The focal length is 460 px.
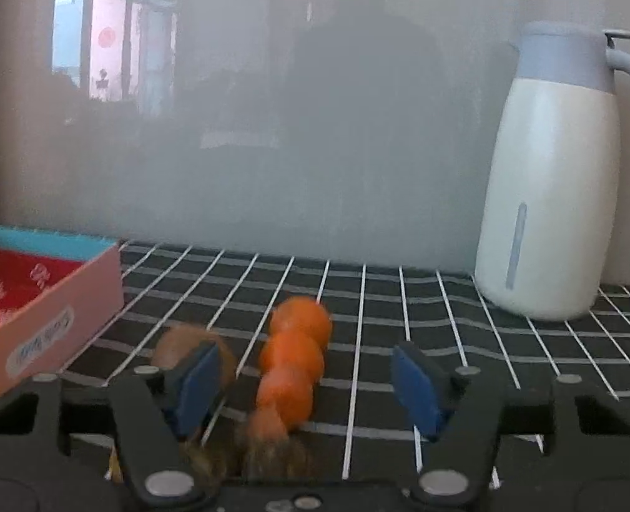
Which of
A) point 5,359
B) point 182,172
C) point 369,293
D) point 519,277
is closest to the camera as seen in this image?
point 5,359

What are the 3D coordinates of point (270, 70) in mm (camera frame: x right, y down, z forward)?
(-50, -207, 489)

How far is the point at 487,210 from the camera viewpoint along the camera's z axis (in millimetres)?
422

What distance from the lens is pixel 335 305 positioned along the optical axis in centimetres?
41.4

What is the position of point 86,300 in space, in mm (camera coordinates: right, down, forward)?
(-167, 34, 311)

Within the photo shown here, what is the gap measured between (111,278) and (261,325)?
12.9cm

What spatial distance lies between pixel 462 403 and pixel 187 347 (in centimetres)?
20.0

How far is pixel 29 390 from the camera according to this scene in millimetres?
76

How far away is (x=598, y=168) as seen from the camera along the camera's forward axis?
344 millimetres

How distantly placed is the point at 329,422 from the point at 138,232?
40.9 centimetres

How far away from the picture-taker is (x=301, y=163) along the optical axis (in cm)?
51.3

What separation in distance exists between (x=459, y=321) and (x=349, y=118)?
24.7cm

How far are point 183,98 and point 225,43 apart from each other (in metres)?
0.083

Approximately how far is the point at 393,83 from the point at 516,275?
0.782ft

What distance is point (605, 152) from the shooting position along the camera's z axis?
341mm

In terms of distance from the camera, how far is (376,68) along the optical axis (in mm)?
471

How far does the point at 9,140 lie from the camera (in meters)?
0.567

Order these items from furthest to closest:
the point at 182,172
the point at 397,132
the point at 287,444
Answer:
the point at 182,172
the point at 397,132
the point at 287,444

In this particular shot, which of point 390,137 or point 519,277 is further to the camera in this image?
point 390,137

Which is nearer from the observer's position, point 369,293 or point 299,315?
point 299,315

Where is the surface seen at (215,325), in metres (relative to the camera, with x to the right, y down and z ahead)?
(-0.080, 0.056, 0.365)

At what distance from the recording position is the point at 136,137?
0.535 metres

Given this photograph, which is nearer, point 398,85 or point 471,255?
point 398,85
